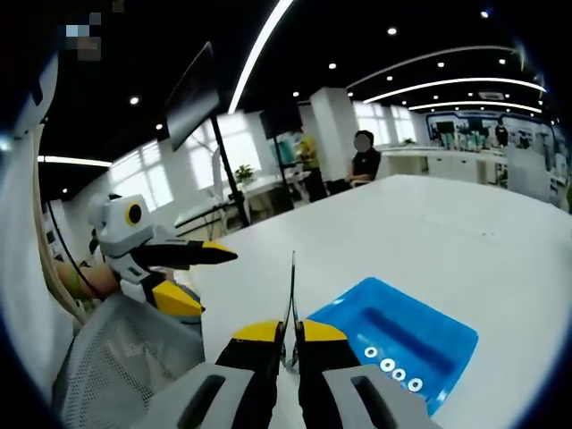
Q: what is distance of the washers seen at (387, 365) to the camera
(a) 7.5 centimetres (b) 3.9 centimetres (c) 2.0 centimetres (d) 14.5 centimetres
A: d
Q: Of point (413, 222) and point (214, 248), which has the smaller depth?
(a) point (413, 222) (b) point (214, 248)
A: b
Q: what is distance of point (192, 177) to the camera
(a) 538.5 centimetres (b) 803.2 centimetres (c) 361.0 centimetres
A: c
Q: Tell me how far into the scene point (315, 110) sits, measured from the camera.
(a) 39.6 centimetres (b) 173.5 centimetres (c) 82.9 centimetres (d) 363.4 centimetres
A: d
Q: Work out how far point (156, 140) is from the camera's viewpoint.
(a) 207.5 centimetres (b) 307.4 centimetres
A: b
